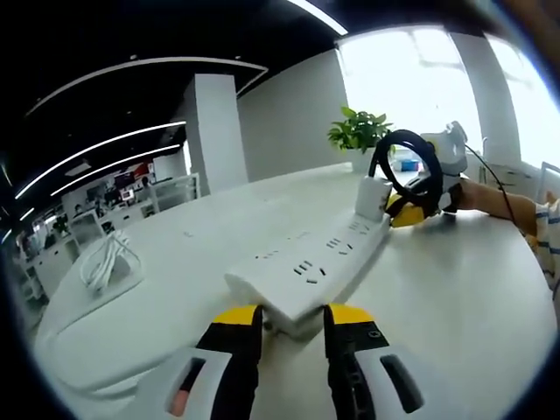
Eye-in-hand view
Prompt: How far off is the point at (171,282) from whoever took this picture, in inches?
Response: 7.2 inches

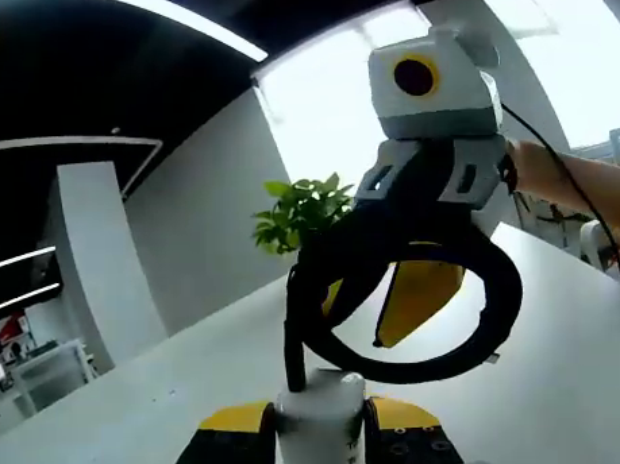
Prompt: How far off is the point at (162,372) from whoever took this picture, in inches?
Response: 18.6 inches

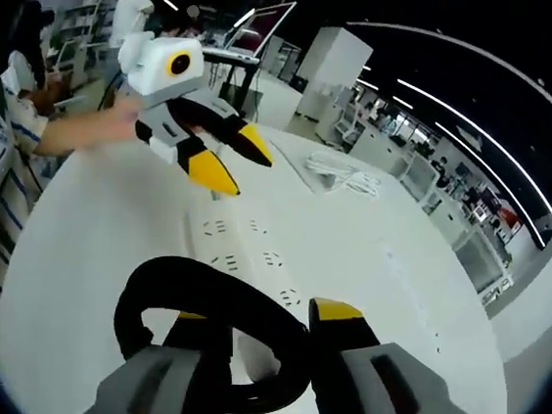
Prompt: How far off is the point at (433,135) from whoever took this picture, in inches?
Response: 144.1 inches

